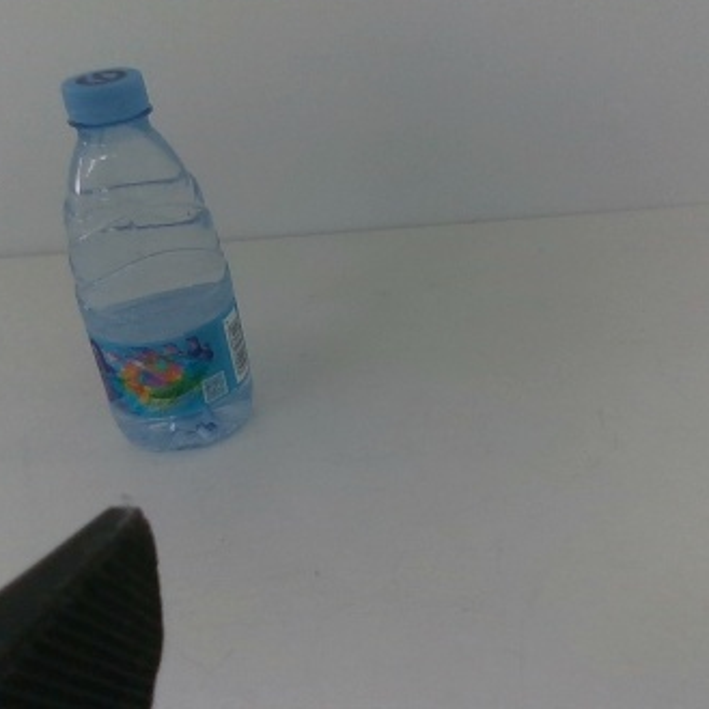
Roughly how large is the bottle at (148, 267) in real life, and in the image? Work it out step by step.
True size ≈ 16.8 cm
Edge pixels: (99, 72), (193, 446)
Size in the image = √((193 − 99)² + (446 − 72)²) = 386 px
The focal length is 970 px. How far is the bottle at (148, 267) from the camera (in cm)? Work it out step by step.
Depth = focal length × true size ÷ size in the image = 970 × 16.8 ÷ 386 = 42.2 cm
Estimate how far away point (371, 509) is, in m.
0.401
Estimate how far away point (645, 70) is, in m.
0.599
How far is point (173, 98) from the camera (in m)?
0.620
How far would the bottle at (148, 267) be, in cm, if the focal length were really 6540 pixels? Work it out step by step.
Depth = focal length × true size ÷ size in the image = 6540 × 16.8 ÷ 386 = 284.6 cm
